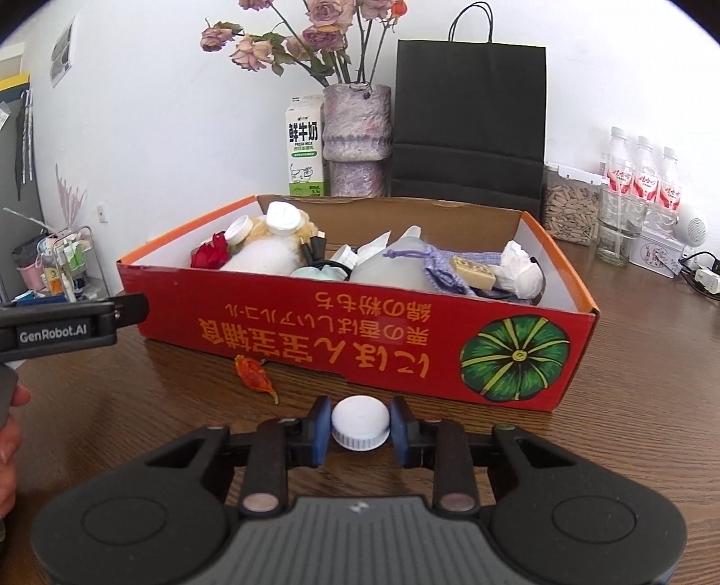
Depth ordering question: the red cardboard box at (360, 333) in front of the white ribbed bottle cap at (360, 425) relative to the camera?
no
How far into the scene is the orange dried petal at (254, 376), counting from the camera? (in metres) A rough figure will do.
around 0.20 m
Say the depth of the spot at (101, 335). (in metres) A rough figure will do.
around 0.13 m
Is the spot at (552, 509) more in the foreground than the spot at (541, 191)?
yes
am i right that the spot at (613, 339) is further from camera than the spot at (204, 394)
yes
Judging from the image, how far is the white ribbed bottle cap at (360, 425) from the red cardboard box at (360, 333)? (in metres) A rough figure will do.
around 0.06 m
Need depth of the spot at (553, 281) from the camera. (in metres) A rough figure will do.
around 0.20 m
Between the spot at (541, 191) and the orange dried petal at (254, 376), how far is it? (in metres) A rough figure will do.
around 0.51 m
